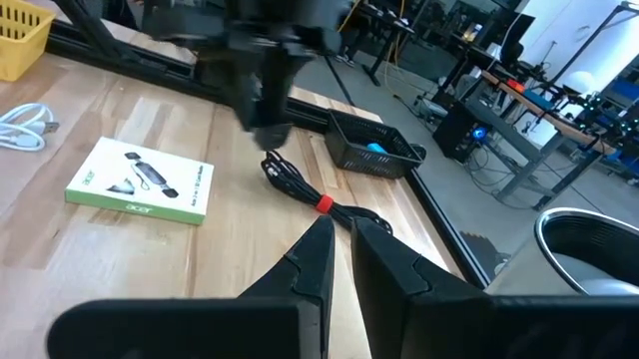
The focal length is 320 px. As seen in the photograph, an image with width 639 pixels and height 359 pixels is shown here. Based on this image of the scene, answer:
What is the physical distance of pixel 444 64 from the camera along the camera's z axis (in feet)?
14.464

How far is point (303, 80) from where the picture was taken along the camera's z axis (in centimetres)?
332.8

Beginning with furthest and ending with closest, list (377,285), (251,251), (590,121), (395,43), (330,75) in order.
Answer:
1. (395,43)
2. (330,75)
3. (590,121)
4. (251,251)
5. (377,285)

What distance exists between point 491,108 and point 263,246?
3653 millimetres

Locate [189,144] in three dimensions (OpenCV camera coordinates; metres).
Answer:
(-0.162, -0.042, 0.409)

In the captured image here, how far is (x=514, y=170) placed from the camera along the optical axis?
119.82 inches

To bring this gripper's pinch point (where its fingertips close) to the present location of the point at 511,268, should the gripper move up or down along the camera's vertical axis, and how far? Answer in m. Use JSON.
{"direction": "down", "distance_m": 0.042}

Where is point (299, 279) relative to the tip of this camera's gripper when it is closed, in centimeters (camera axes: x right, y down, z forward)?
(-1.4, 0.2, -4.5)

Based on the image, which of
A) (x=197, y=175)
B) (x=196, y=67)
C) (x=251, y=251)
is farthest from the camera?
(x=196, y=67)

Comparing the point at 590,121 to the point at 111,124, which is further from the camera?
the point at 590,121

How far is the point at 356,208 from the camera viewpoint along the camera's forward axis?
427 mm

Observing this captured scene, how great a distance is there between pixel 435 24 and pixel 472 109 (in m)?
1.524

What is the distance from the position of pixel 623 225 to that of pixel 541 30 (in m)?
4.713

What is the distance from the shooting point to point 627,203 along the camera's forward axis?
13.682ft

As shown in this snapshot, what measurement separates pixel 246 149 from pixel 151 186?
16.2 centimetres

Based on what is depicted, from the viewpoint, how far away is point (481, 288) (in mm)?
414

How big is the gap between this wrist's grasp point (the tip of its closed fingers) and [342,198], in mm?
351

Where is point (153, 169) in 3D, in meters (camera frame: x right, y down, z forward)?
(-0.167, -0.009, 0.329)

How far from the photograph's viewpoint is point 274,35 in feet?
0.915

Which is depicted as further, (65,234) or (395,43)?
(395,43)

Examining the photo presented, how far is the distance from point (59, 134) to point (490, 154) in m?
3.633

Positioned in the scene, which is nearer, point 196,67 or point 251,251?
point 251,251

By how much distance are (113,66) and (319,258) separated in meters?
0.511

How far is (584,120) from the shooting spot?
114.69 inches

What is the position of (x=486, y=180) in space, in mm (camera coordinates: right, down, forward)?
(1672, 33, 3211)

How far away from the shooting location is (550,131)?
2.931m

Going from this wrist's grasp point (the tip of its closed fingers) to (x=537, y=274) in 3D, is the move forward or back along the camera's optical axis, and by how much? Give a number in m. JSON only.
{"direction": "forward", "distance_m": 0.076}
